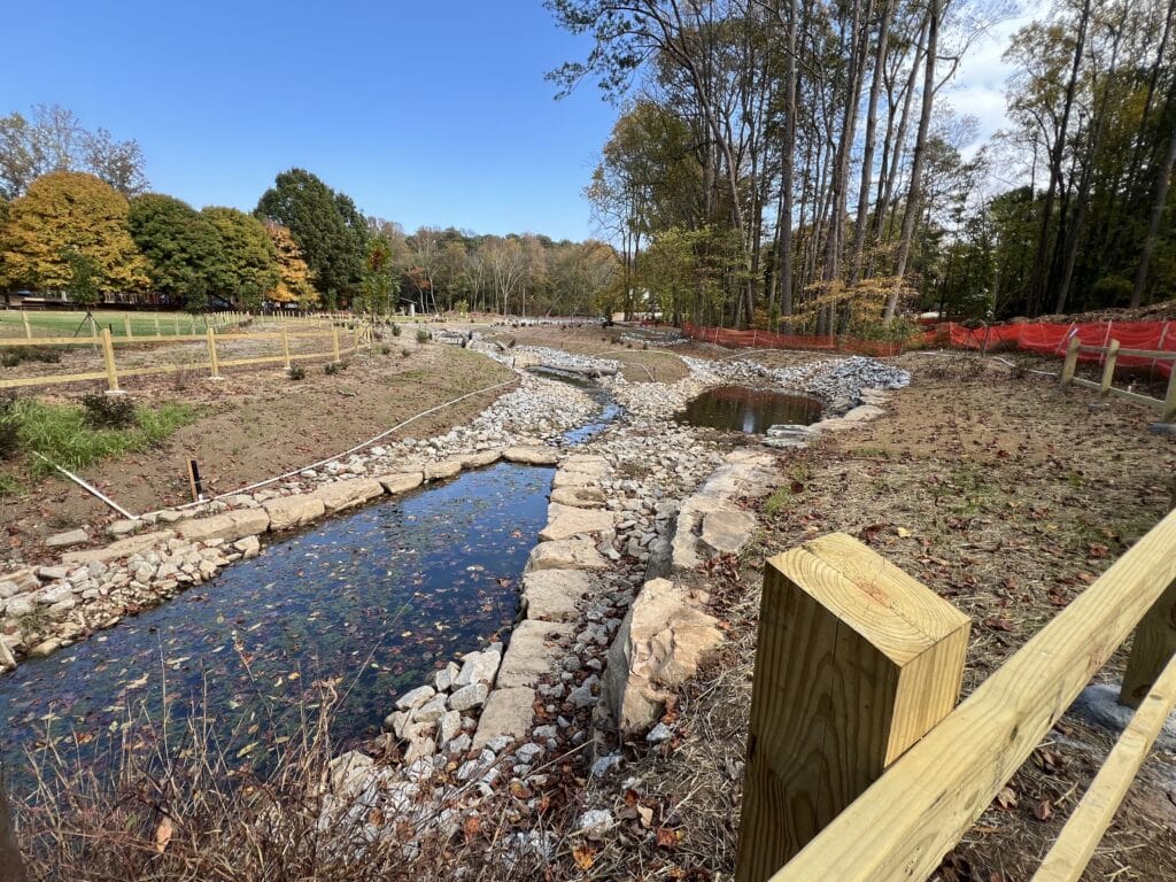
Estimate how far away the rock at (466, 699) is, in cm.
363.7
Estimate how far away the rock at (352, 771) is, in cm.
289.3
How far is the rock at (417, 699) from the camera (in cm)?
371.3
